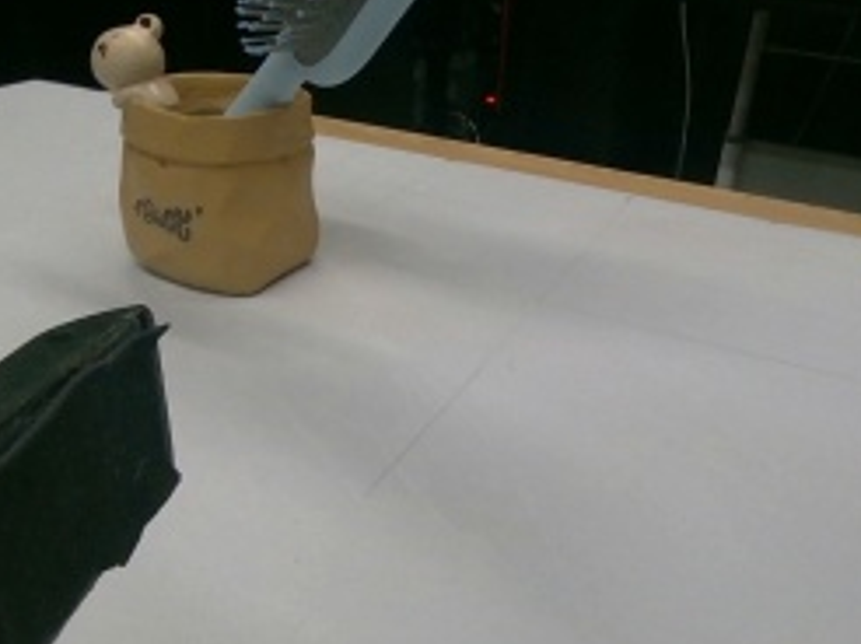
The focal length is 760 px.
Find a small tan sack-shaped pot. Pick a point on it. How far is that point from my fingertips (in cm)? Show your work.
Where the fingertips would meet: at (534, 355), depth ≈ 11.2 cm
Small tan sack-shaped pot: at (215, 169), depth ≈ 29.3 cm
Forward = object depth − fingertip depth = 29.3 − 11.2 = 18.1 cm
Right of the fingertips ≈ -10.9 cm
Down from the fingertips ≈ -6.1 cm
Straight-line distance = √(forward² + right² + down²) = √(18.1² + (-10.9)² + (-6.1)²) = 22.0 cm
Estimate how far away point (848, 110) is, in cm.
158.8
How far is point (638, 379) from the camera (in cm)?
27.9
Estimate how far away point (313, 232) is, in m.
0.339
